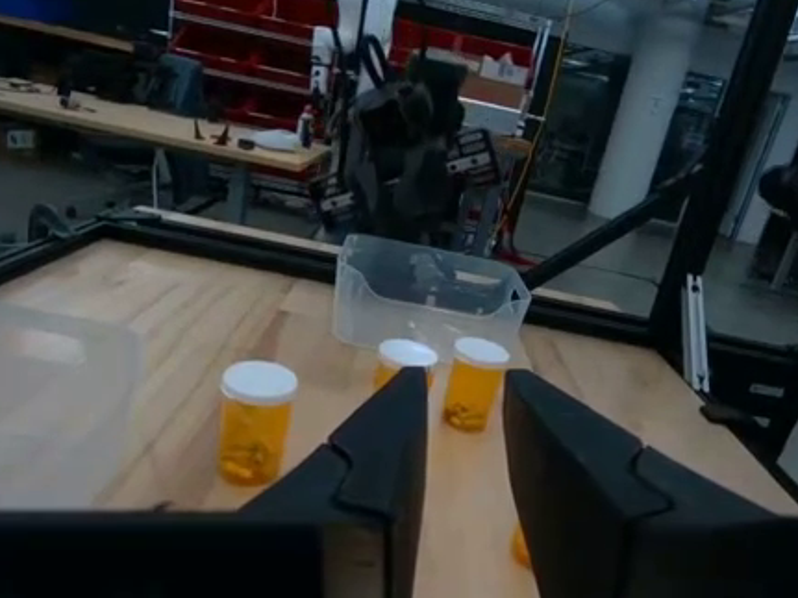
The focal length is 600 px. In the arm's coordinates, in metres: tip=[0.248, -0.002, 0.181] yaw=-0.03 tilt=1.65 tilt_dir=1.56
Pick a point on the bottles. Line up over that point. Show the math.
Bottles: pixel (260, 419)
Spot straight below the gripper: below the picture
Offset right in the picture ≈ -0.076 m
Offset up in the picture ≈ 0.223 m
Picture right, in the arm's axes = (cos(yaw), sin(yaw)) = (cos(-0.03), sin(-0.03)) = (1.000, -0.030)
Picture up, in the arm's axes = (-sin(yaw), cos(yaw)) = (0.030, 1.000)
Move = offset right * picture right + offset up * picture up = -0.076 * (1.000, -0.030) + 0.223 * (0.030, 1.000) = (-0.069, 0.225) m
New position = tip + move = (0.248, -0.002) + (-0.069, 0.225) = (0.179, 0.223) m
Distance to move = sqrt((-0.069)^2 + 0.225^2) = 0.235 m
Lined up before the move (within 0.02 m)? 0.235 >= 0.02, so no
